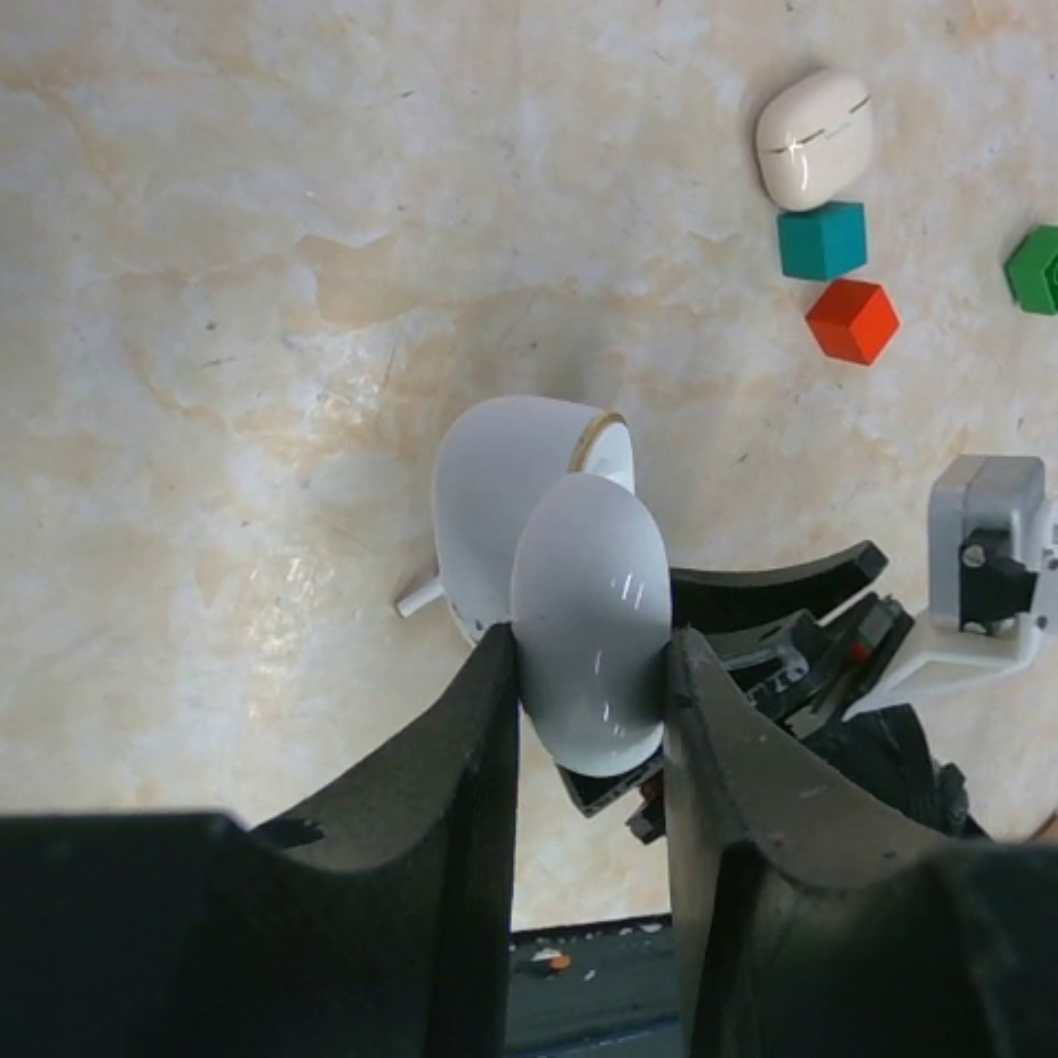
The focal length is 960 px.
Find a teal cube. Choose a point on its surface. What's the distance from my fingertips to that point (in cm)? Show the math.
Where the fingertips would meet: pixel (597, 653), depth ≈ 14.9 cm
Teal cube: pixel (825, 232), depth ≈ 37.2 cm
Ahead = object depth − fingertip depth = 37.2 − 14.9 = 22.3 cm
Right of the fingertips ≈ 8.9 cm
Down from the fingertips ≈ -13.5 cm
Straight-line distance = √(ahead² + right² + down²) = √(22.3² + 8.9² + (-13.5)²) = 27.5 cm
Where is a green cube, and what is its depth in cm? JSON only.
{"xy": [1045, 270], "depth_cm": 47.7}
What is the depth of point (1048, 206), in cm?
49.9
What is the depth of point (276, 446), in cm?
29.4
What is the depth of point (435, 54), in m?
0.286
